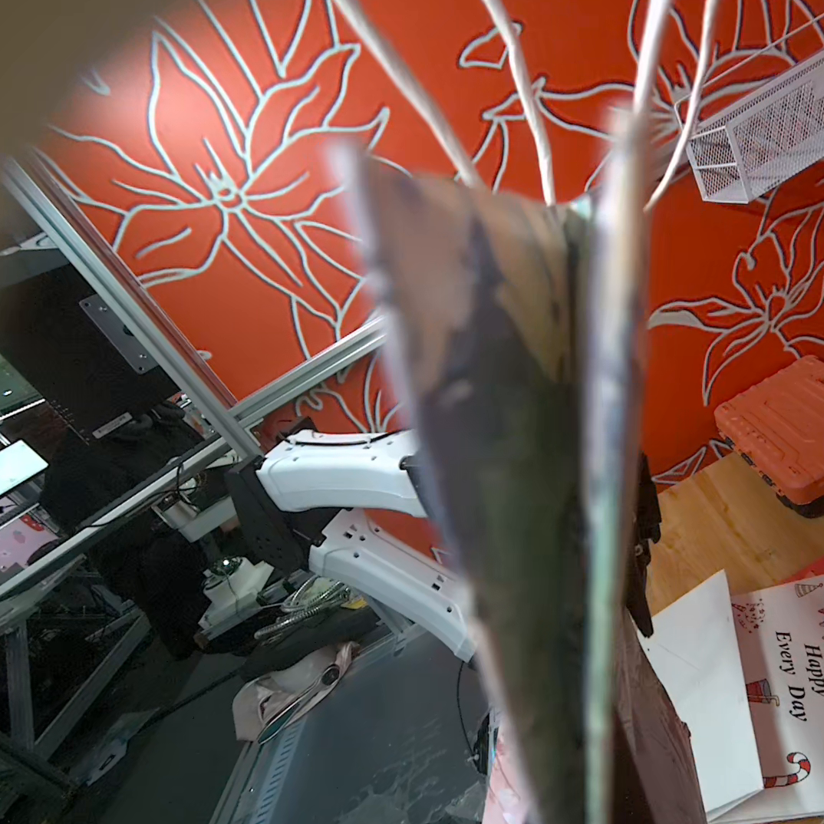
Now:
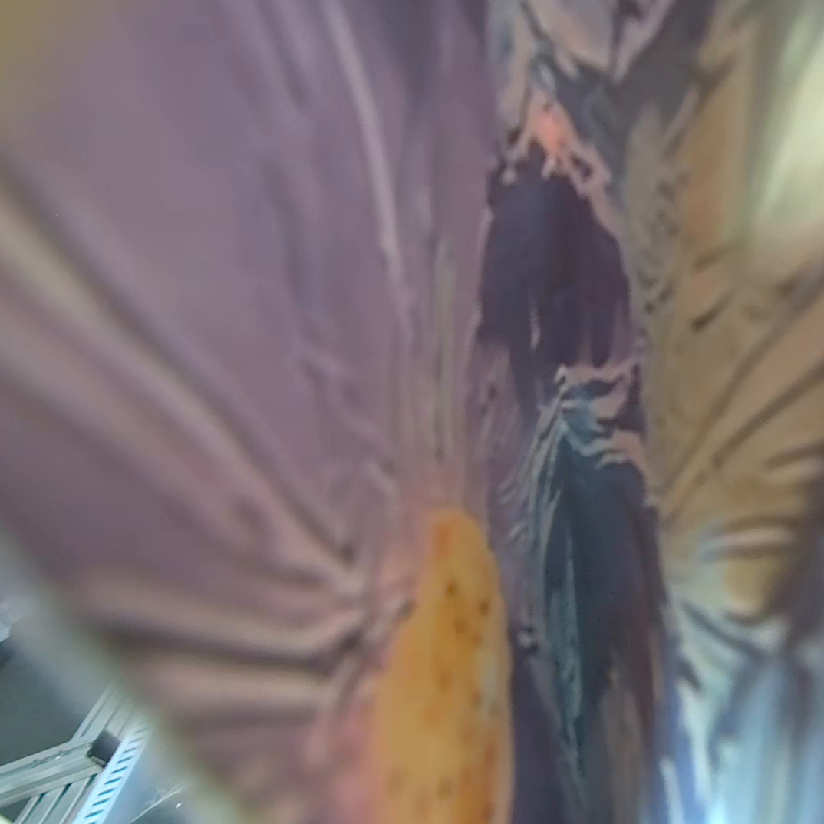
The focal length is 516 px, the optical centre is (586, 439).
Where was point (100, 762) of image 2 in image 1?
out of view
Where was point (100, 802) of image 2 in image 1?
out of view
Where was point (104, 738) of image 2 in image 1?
out of view
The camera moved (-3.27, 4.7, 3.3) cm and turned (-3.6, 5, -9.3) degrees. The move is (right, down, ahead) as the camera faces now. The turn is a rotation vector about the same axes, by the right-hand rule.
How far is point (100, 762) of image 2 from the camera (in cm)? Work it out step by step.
Same point in image 1: out of view, so can't triangulate
Depth: about 58.2 cm
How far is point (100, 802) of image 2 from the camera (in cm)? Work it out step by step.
Same point in image 1: out of view, so can't triangulate
Depth: about 54.5 cm
